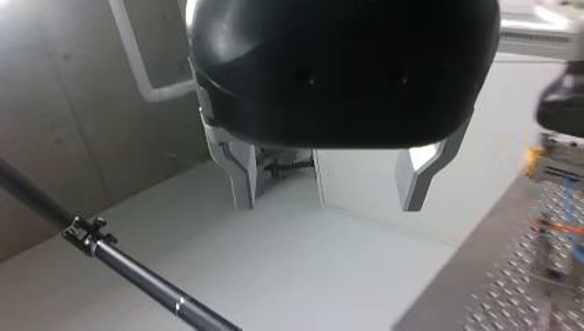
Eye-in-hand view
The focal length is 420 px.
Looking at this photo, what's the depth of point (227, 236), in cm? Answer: 192.0 cm
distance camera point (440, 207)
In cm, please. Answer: 159.7 cm
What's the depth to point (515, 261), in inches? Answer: 18.9 in
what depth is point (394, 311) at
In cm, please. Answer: 134.3 cm
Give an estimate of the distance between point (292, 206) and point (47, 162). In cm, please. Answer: 124.9 cm
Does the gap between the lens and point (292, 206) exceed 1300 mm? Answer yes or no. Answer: yes
